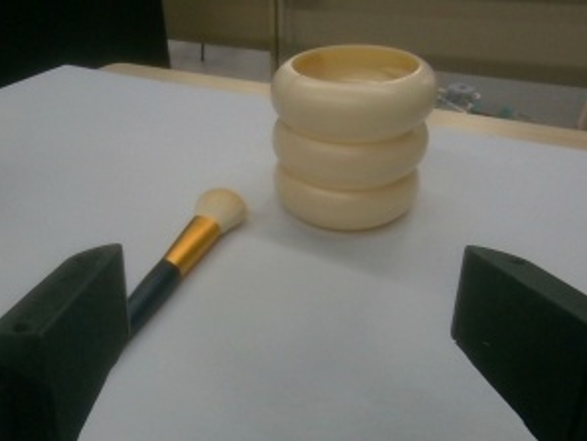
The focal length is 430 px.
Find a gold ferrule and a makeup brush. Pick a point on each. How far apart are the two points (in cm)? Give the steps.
Gold ferrule: at (200, 234), depth ≈ 27.4 cm
Makeup brush: at (220, 206), depth ≈ 28.8 cm
Offset across the image ≈ 2.2 cm
Depth offset = 28.8 - 27.4 = 1.4 cm
Distance = √(offset across the image² + depth offset²) = √(2.2² + 1.4²) = 2.6 cm
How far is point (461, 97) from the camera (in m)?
1.917
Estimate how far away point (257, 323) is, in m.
0.235
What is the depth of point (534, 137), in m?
0.430
